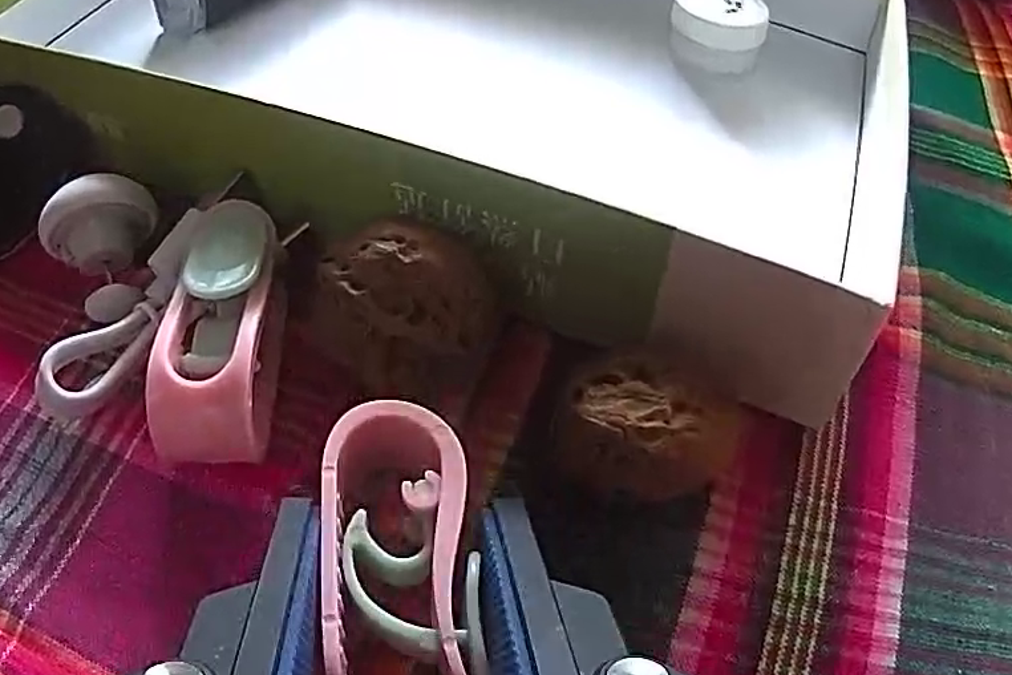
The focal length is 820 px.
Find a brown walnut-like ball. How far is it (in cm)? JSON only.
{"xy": [646, 432], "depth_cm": 11.5}
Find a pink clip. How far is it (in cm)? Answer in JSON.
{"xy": [401, 437], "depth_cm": 12.4}
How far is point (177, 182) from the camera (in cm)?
17.8
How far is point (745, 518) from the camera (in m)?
0.128
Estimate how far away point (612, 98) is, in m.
0.199
